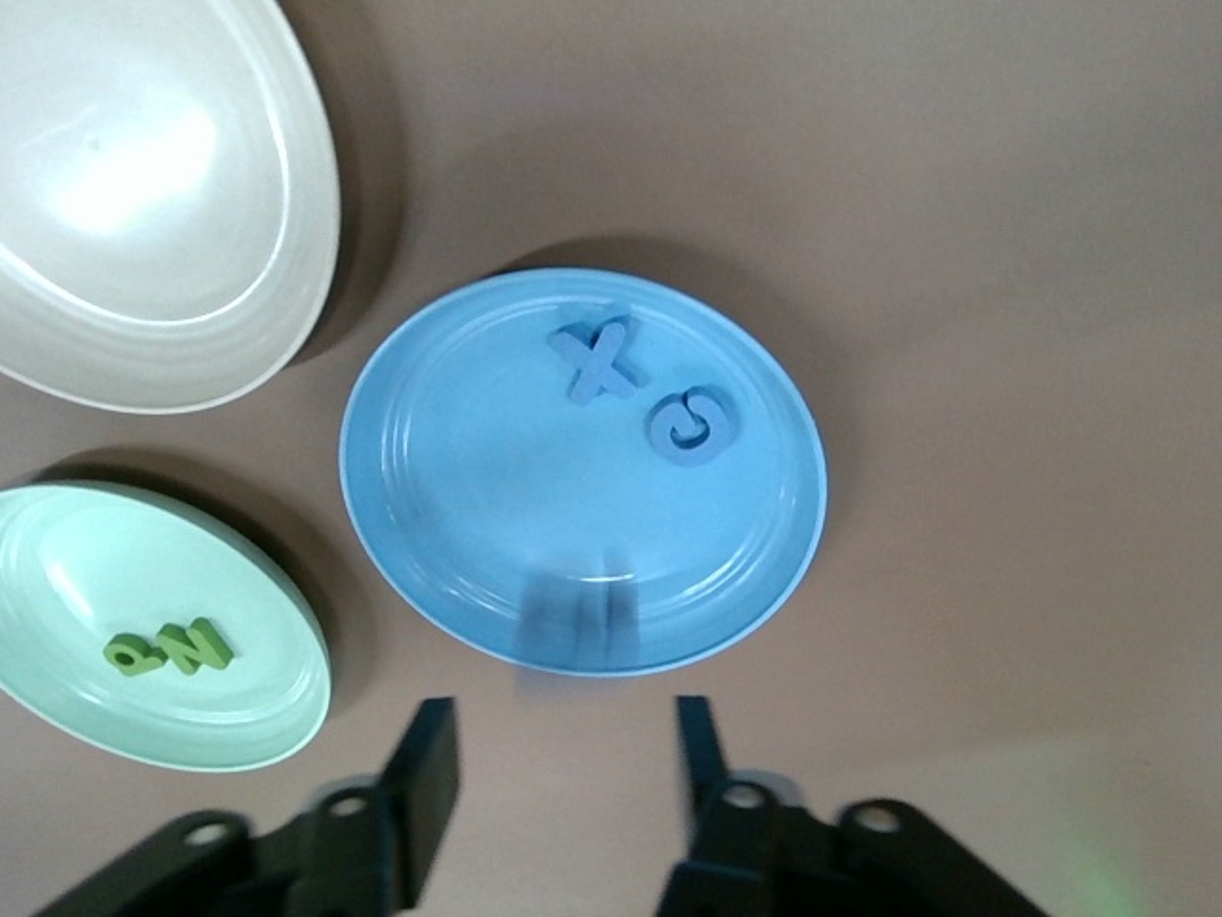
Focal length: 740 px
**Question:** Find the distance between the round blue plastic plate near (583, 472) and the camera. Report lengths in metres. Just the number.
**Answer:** 0.320

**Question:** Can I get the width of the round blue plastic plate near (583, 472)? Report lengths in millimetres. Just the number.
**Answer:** 196

